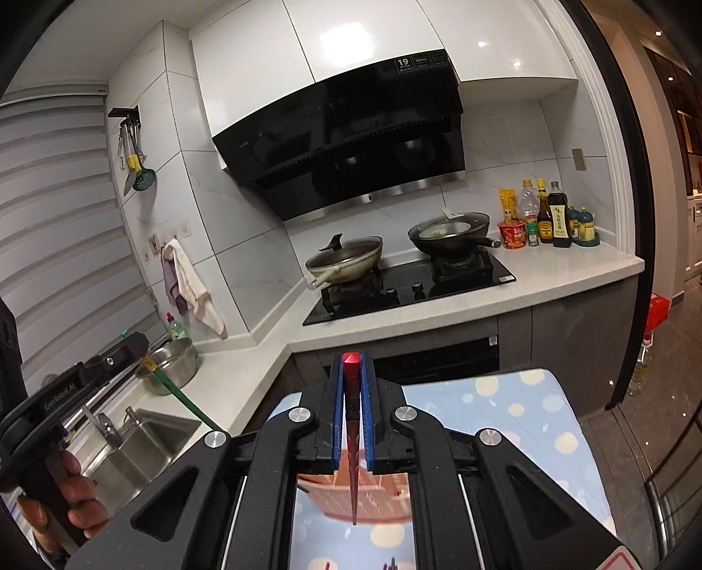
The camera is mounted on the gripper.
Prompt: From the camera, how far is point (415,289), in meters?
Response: 0.902 m or so.

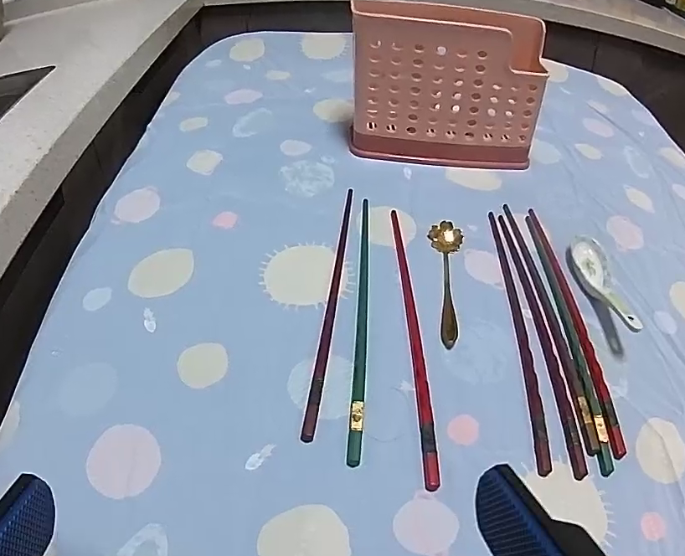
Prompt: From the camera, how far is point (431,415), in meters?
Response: 0.299 m or so.

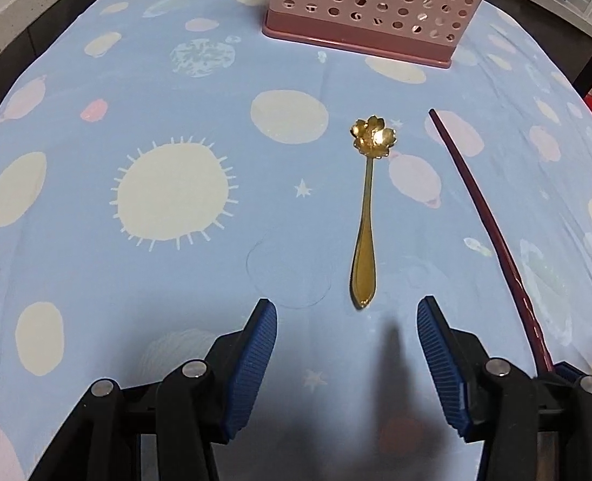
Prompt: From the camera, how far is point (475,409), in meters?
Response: 0.064 m or so.

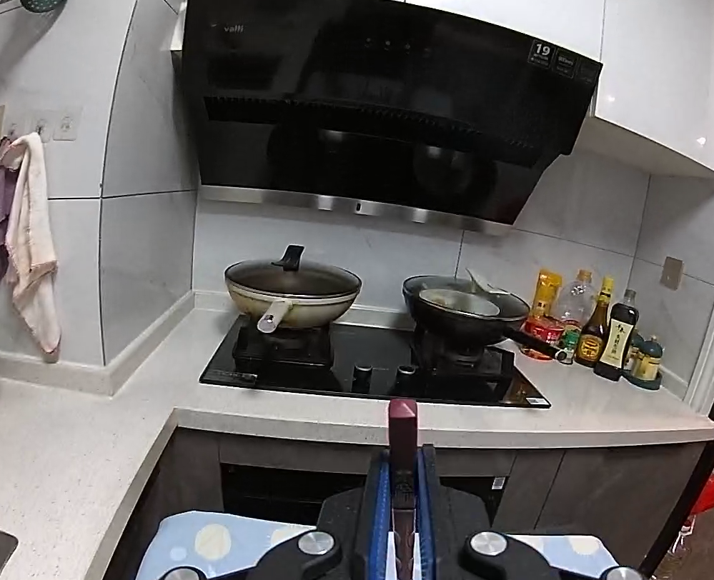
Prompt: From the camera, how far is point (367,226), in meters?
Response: 1.280 m or so.

